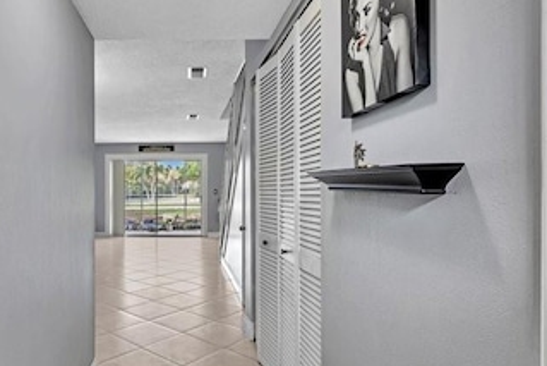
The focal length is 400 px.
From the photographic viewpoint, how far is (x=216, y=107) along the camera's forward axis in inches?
235

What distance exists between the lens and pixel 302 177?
204cm

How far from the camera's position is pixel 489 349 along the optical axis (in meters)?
0.88

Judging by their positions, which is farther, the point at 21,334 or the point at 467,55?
the point at 21,334

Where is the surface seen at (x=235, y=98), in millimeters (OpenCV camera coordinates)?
(-495, -954, 4688)

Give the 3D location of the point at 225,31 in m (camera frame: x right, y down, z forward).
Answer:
(-0.32, -0.91, 2.48)

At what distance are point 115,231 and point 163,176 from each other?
75.9 inches

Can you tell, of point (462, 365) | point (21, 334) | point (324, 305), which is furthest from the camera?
point (324, 305)

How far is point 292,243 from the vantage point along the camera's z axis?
2.20 metres

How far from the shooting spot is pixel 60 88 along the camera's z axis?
168cm

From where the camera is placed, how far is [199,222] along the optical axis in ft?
34.5

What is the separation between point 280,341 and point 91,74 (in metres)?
1.95

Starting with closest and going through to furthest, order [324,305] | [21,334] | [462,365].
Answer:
[462,365] < [21,334] < [324,305]

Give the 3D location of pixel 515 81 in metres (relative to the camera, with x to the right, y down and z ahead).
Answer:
(0.40, -0.17, 0.84)

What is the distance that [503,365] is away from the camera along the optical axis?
0.84 metres

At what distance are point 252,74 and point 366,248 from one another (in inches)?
83.3

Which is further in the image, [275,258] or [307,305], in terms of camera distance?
[275,258]

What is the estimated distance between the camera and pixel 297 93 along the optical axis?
2104 mm

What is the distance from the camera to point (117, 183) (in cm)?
981

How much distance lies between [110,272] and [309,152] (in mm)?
4603

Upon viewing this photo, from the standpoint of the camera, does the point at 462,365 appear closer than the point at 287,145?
Yes

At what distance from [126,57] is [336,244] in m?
2.93

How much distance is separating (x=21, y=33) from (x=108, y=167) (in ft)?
29.3
